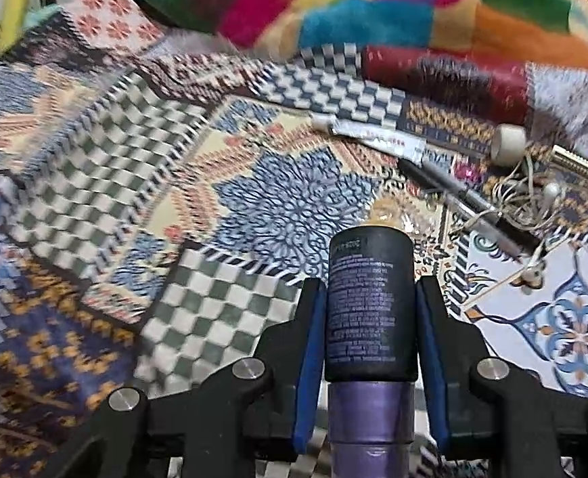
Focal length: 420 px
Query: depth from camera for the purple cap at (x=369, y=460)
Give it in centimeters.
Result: The depth of the purple cap at (x=369, y=460) is 9.2 cm.
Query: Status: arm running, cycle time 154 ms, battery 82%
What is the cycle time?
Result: The cycle time is 154 ms.
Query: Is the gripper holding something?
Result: Yes, it is
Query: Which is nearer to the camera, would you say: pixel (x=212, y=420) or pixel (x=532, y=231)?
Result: In the depth comparison of pixel (x=212, y=420) and pixel (x=532, y=231), the closer one is pixel (x=212, y=420).
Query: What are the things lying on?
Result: A patterned patchwork-style fabric
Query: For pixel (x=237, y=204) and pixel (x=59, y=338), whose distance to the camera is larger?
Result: In terms of distance to the camera, between pixel (x=237, y=204) and pixel (x=59, y=338) the larger belongs to pixel (x=237, y=204).
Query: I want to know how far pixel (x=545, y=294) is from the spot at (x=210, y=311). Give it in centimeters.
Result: The distance of pixel (x=545, y=294) from the spot at (x=210, y=311) is about 24.6 cm.
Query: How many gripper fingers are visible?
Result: There are two gripper fingers.
